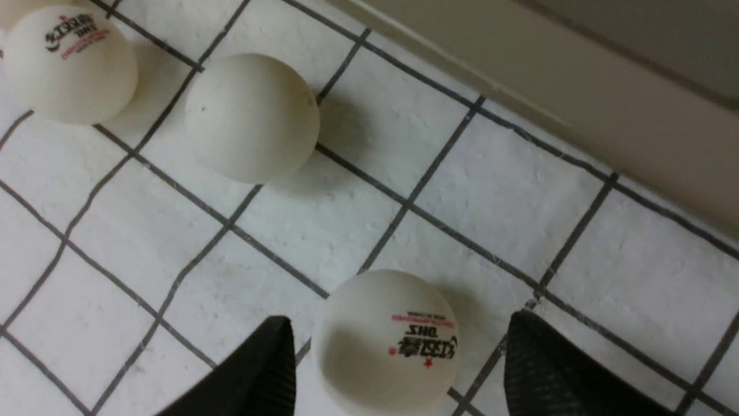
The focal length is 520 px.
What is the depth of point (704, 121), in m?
0.16
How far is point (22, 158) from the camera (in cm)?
21.3
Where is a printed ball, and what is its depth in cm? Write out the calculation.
Pixel: (385, 345)
Edge pixels: (312, 343), (459, 343)
Size in pixels = 459 − 312 = 147 px
True size ≈ 3.9 cm
Depth = focal length × true size ÷ size in pixels = 520 × 3.9 ÷ 147 = 13.8 cm
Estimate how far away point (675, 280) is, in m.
0.15
